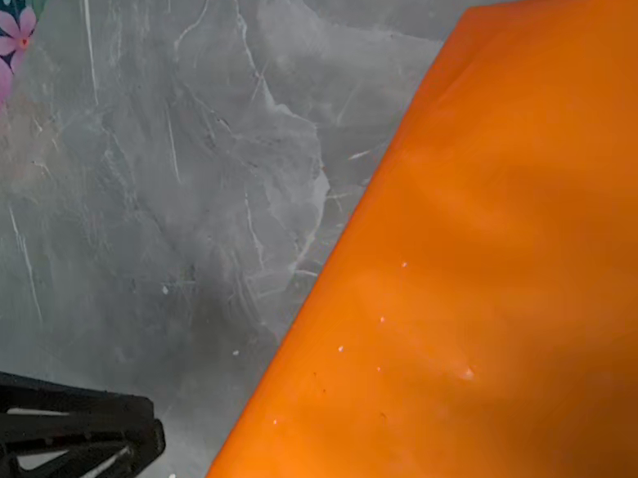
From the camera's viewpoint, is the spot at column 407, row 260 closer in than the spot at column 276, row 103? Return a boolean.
True
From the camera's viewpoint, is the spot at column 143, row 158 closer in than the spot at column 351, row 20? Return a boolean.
False
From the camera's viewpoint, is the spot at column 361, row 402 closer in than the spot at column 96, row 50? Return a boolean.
True
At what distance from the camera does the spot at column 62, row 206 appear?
About 41.4 cm
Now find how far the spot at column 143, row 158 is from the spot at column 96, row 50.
About 13.3 cm
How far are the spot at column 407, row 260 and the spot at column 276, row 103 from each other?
About 18.9 cm
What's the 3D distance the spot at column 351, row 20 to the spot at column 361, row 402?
About 22.7 cm
